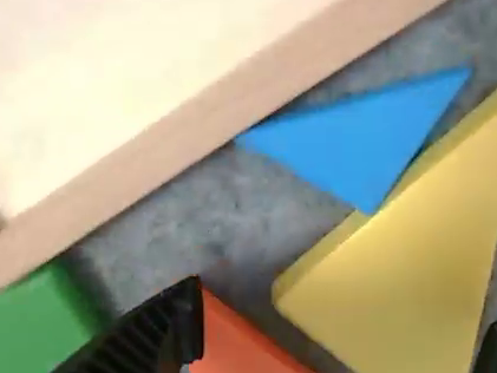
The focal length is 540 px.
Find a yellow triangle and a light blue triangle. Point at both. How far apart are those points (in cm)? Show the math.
Yellow triangle: at (413, 293), depth ≈ 13.3 cm
Light blue triangle: at (360, 138), depth ≈ 11.5 cm
Offset in the image plane ≈ 4.0 cm
Depth offset = 13.3 - 11.5 = 1.8 cm
Total distance = √(offset in the image plane² + depth offset²) = √(4.0² + 1.8²) = 4.4 cm
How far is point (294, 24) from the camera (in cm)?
10.7
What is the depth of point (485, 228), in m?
0.126
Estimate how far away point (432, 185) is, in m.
0.121
